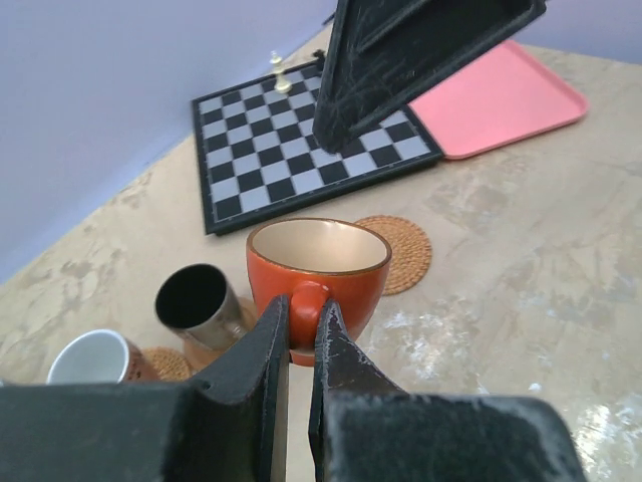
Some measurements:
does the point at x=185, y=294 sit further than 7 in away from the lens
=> yep
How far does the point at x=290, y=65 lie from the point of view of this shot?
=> Estimated at 72.5 cm.
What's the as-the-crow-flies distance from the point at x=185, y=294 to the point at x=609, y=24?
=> roughly 69.4 cm
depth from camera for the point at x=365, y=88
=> Around 13.9 cm.
